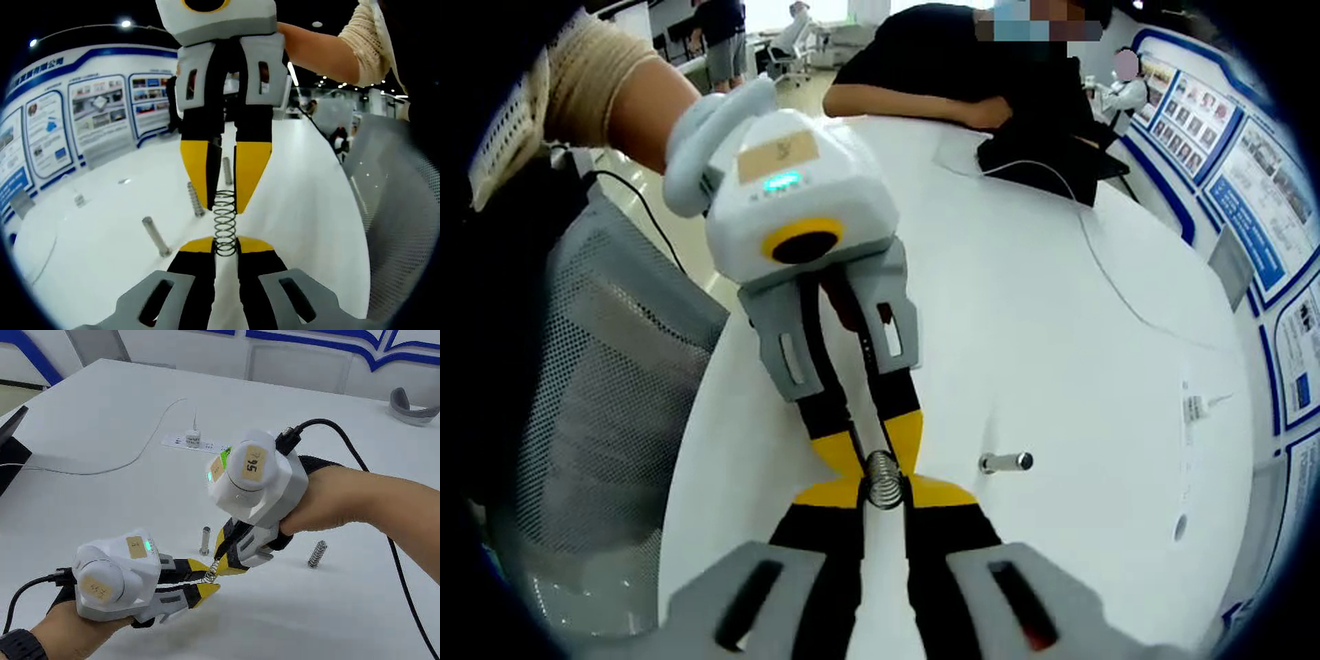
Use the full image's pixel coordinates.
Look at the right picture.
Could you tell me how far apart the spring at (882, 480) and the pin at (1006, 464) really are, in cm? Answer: 9.8 cm.
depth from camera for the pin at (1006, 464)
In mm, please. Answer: 167 mm.
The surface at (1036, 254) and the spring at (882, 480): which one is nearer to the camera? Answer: The spring at (882, 480).
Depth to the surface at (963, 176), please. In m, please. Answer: 0.359 m.
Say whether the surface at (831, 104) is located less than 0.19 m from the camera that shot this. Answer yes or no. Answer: No.
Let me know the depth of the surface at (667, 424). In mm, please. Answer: 209 mm.
